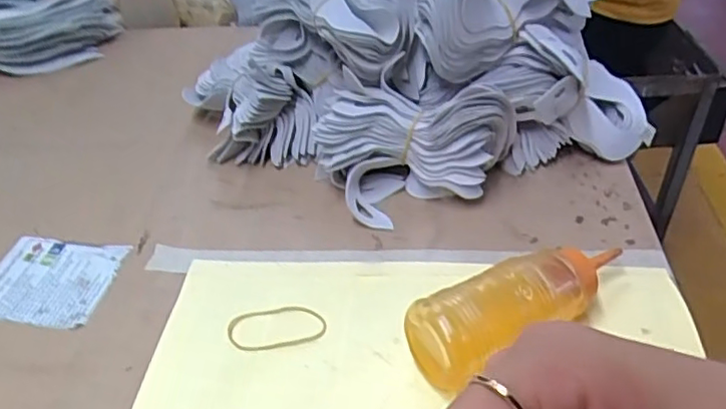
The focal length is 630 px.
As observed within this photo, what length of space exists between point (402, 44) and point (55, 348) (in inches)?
12.28

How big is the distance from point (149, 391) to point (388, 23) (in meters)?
0.294

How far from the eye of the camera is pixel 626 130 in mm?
474

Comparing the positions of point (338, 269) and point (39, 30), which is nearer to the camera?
point (338, 269)

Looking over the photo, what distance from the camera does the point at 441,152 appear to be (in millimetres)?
444

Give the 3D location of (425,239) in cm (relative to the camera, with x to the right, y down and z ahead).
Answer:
(4.4, 2.4, 43.7)

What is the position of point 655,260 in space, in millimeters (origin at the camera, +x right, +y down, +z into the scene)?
(193, 37, 414)

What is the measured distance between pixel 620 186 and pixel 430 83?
0.164 meters

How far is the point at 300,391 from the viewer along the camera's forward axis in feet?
1.142

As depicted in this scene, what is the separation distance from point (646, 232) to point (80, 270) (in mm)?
387

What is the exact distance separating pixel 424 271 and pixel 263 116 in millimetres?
179

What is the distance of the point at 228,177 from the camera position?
49.8 centimetres

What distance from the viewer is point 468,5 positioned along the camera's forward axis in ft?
1.385

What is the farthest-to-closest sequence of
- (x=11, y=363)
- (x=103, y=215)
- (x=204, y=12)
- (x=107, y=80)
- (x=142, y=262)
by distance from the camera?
(x=204, y=12), (x=107, y=80), (x=103, y=215), (x=142, y=262), (x=11, y=363)

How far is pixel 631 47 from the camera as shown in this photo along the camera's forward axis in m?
1.067

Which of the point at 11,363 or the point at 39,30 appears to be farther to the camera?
the point at 39,30

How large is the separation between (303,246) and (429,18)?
185 mm

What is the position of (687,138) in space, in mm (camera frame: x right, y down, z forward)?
(607, -123, 1172)

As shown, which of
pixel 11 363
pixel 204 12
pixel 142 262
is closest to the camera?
pixel 11 363

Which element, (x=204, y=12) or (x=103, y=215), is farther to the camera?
(x=204, y=12)

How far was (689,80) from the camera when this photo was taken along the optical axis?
1.076 m

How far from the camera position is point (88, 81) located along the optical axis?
63.4cm

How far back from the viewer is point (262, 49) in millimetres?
500
